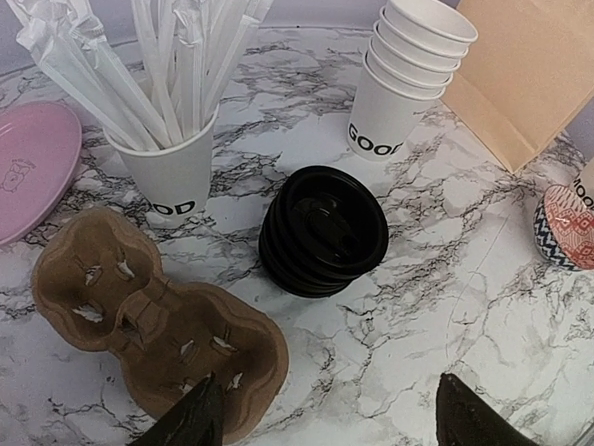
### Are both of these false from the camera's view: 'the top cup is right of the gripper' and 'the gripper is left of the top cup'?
no

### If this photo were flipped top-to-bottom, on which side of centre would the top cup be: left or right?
right

